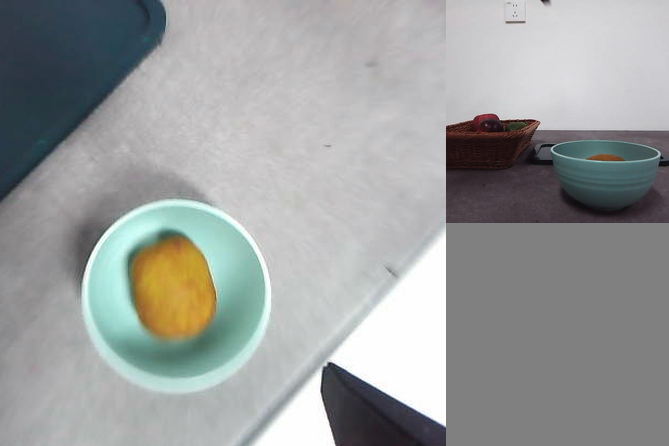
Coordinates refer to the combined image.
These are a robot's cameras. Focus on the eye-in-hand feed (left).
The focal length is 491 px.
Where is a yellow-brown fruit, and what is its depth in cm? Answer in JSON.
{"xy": [173, 286], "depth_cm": 32.4}
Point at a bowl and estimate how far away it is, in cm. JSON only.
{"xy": [106, 327], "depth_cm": 32.7}
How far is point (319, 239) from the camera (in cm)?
37.7
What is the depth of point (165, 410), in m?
0.361
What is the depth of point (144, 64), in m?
0.378
